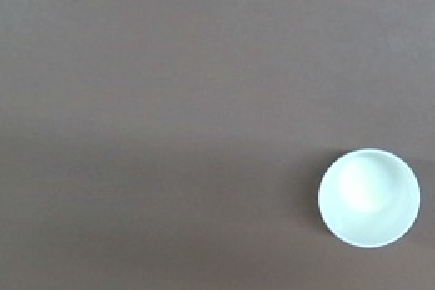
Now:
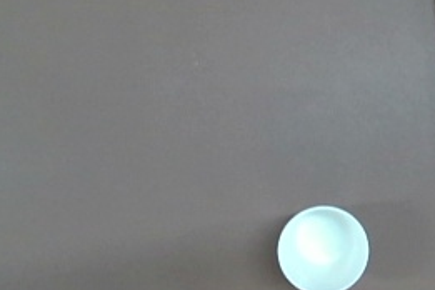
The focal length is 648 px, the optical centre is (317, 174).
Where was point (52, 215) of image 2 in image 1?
[89, 82]
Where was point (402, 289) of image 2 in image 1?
out of view
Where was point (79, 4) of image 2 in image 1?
out of view
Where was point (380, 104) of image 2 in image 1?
out of view
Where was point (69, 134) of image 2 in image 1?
out of view
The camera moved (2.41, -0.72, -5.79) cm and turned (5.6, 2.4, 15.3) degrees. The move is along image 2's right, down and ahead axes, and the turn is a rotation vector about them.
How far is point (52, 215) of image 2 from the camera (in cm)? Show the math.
Same point in image 1: (89, 82)
Lens distortion: small
Without the rotation = (89, 82) rotated by (-5.6, -2.4, -15.3) degrees = (51, 212)
Parallax in y = 212 - 215 = -3 px, too small to triangulate
Depth by eye: about 62.5 cm
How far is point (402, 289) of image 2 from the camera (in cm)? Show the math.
Same point in image 1: out of view, so can't triangulate
Depth by eye: about 62.5 cm
